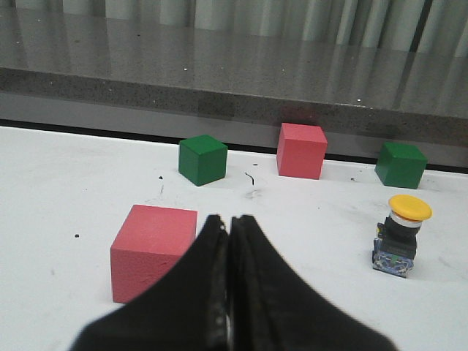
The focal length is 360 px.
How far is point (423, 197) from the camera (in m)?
0.509
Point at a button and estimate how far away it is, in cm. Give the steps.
Pixel: (398, 235)
Endpoints: (385, 272), (413, 196)
Apparent size = √((413 - 385)² + (272 - 196)²) = 81 px
True size ≈ 8.1 cm
Depth = focal length · true size / apparent size = 360 · 8.1 / 81 = 36.0 cm
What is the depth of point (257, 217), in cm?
43.0
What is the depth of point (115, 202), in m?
0.429
